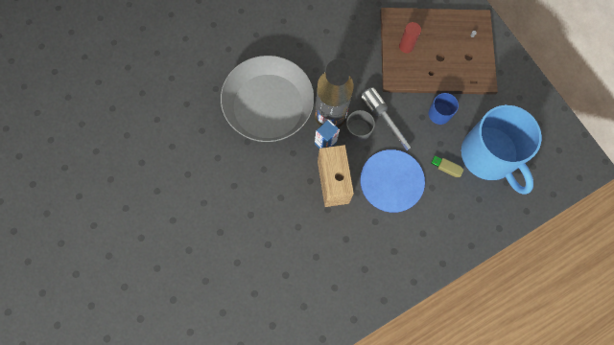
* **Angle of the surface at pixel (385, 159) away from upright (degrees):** 90
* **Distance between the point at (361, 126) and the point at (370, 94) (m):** 0.048
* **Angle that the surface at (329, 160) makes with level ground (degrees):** 0
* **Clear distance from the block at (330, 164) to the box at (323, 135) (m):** 0.010
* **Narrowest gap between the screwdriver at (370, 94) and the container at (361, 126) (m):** 0.013
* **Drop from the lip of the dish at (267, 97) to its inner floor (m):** 0.030
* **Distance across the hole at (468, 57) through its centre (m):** 0.012
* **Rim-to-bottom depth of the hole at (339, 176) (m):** 0.021
